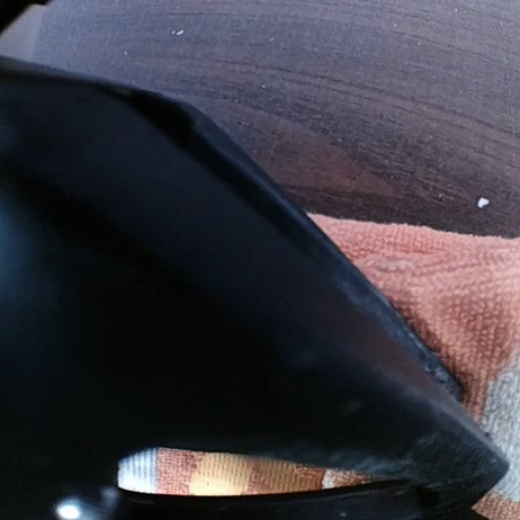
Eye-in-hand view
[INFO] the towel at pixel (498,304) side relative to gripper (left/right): Right
